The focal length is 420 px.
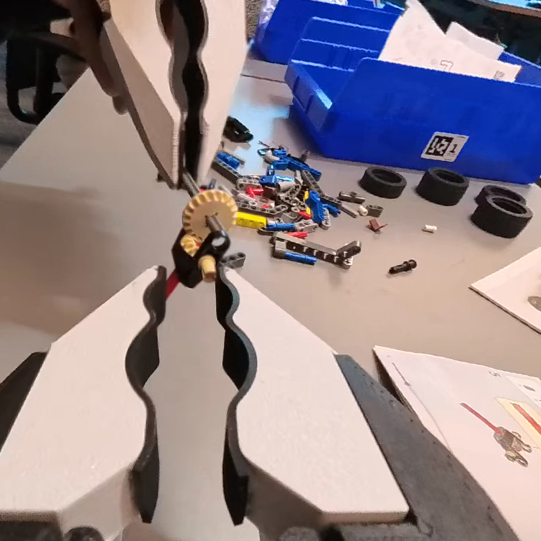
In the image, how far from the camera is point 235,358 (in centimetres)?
10.4

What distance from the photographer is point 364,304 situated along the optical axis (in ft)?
1.01

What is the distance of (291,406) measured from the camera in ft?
0.27

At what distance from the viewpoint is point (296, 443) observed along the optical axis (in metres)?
0.07

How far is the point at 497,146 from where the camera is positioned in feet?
1.78

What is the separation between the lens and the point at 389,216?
428mm

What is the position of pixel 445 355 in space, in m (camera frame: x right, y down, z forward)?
(0.105, 0.055, 0.287)

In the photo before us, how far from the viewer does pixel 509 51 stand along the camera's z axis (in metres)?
3.42

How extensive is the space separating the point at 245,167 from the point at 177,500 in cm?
34.4

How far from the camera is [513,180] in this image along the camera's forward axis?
0.58 metres

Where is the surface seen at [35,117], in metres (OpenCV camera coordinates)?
(-0.716, -0.464, 1.213)

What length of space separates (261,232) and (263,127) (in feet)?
0.82

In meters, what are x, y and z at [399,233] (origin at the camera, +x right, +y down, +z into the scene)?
(0.107, -0.030, 0.406)

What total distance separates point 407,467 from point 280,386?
2.6cm

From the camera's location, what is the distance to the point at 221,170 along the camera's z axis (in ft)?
1.36
